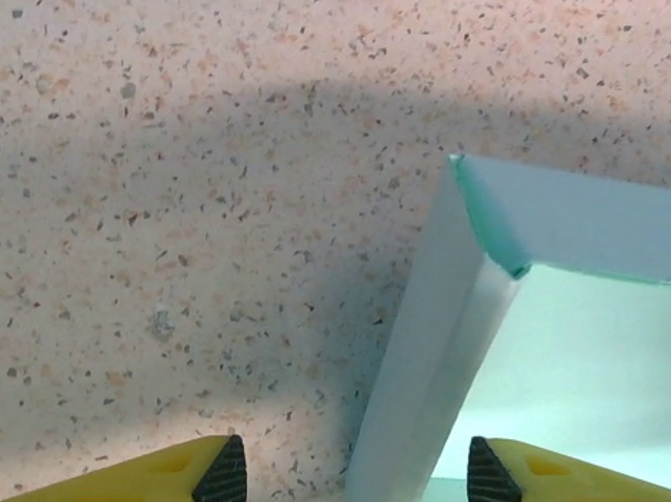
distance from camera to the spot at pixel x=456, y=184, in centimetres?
around 10.3 centimetres

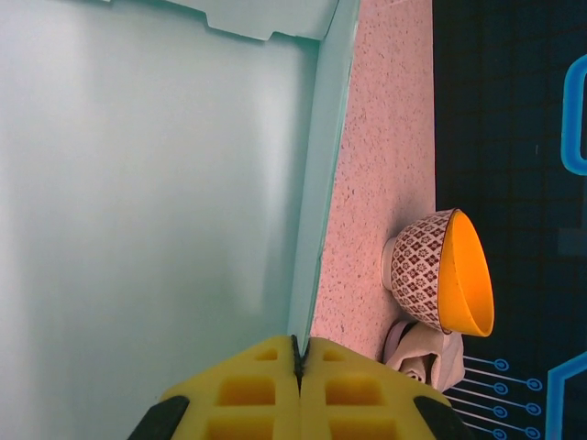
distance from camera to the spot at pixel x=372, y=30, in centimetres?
around 30.9 centimetres

